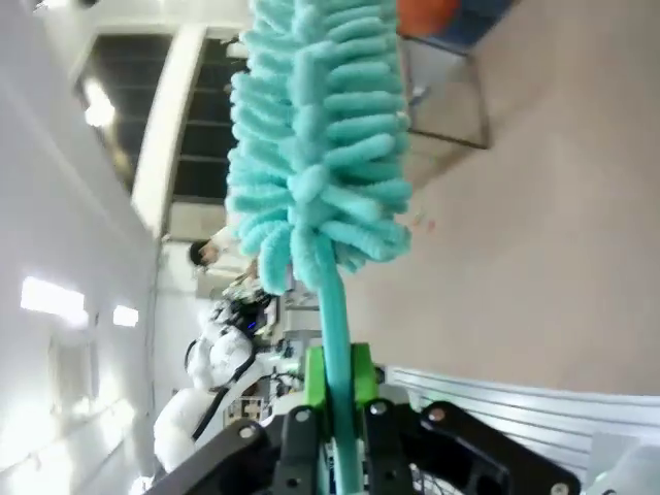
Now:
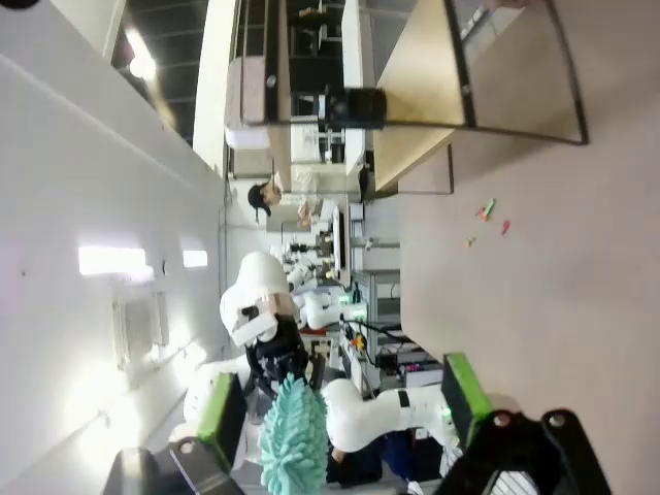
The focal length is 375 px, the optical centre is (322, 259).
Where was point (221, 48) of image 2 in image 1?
[171, 111]
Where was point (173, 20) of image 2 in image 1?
[131, 75]
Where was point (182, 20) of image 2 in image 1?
[139, 77]
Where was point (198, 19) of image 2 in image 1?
[154, 78]
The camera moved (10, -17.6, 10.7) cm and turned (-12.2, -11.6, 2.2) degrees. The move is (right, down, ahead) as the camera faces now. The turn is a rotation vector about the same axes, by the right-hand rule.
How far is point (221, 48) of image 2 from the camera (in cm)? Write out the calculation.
In image 1: (171, 111)
Lens distortion: too large to triangulate
Depth ≈ 462.8 cm
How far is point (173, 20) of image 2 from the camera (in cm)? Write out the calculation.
In image 1: (131, 75)
Lens distortion: too large to triangulate
Depth ≈ 439.5 cm
